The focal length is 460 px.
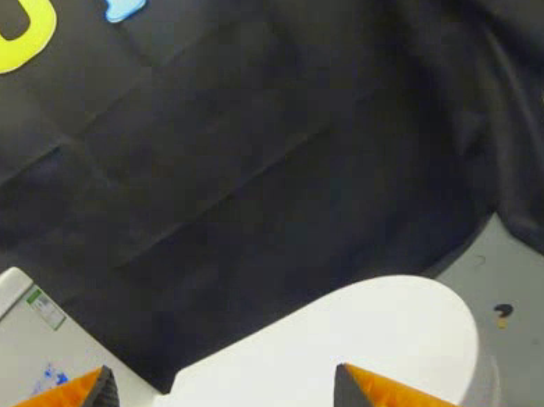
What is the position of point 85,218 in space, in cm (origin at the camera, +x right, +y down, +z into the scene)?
(-47.0, 4.8, 108.5)

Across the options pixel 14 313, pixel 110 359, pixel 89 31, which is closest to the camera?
pixel 14 313

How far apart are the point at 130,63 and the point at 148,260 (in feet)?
1.89

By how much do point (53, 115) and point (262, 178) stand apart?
570mm

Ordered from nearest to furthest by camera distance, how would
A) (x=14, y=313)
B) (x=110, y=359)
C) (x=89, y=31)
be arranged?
1. (x=14, y=313)
2. (x=110, y=359)
3. (x=89, y=31)

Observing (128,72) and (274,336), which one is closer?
(274,336)

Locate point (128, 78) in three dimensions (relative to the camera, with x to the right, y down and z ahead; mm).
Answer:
(-354, -358, 1056)

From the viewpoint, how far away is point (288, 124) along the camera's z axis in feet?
3.57

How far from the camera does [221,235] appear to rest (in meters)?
1.11

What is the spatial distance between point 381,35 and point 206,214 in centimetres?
69.5

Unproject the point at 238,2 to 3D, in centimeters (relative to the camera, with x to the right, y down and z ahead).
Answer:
(-7.7, -59.1, 105.8)

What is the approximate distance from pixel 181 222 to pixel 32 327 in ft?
2.10

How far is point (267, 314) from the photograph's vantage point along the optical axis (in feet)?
3.79

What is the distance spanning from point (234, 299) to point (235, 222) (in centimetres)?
23.0

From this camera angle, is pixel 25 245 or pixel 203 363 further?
pixel 25 245

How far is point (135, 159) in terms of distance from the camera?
107.5 cm

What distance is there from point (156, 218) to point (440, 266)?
74.1 centimetres

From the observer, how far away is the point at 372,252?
1.16 m

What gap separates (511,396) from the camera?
64.0cm

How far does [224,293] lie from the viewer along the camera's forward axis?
1.13 metres

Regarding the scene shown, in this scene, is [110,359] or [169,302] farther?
[169,302]

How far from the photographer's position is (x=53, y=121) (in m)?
1.06

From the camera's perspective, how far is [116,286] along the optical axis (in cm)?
111.0
